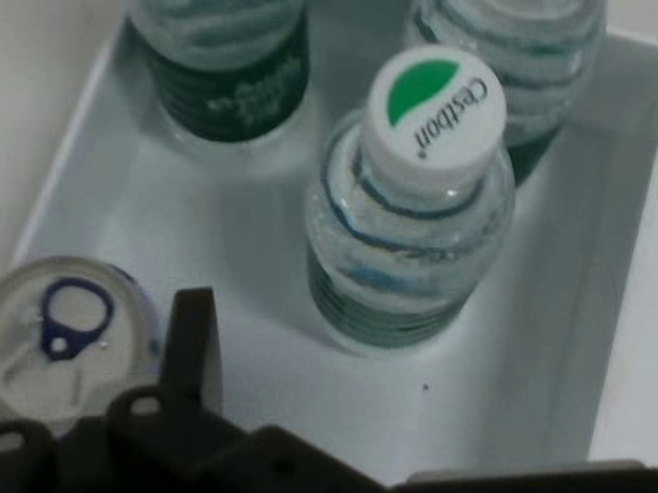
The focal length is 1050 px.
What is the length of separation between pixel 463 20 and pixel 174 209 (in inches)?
6.91

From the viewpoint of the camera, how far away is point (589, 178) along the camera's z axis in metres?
0.432

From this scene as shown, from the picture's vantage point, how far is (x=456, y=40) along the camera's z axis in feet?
0.977

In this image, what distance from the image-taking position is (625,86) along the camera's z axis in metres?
0.396

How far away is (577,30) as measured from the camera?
29.1 centimetres

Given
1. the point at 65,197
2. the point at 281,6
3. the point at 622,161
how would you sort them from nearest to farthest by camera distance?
1. the point at 281,6
2. the point at 65,197
3. the point at 622,161

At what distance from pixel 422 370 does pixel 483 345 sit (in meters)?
0.025

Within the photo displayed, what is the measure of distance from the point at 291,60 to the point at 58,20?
0.147 m

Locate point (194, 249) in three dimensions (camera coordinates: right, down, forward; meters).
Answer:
(-0.054, 0.001, 0.422)

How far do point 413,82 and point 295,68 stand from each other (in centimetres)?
13.4

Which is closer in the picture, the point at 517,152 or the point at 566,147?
the point at 517,152

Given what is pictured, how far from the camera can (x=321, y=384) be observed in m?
0.407

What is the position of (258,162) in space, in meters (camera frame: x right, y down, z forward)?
(-0.029, -0.034, 0.428)

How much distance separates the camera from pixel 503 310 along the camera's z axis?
16.39 inches

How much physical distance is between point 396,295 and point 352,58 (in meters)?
0.162

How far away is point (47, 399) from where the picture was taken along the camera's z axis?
0.276m

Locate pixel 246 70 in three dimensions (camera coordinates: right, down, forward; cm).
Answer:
(-2.7, -5.8, 34.3)

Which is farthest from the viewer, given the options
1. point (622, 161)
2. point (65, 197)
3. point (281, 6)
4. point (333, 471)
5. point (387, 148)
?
point (622, 161)

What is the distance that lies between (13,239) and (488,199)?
0.754 feet

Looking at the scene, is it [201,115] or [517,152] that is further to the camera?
[201,115]

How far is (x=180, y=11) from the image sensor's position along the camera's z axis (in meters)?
0.310

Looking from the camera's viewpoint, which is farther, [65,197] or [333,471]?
[65,197]

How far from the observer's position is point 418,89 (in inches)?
9.39
